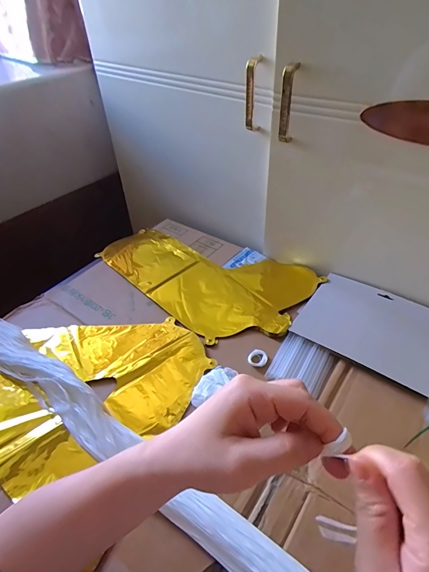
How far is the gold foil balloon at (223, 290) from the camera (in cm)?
64.3
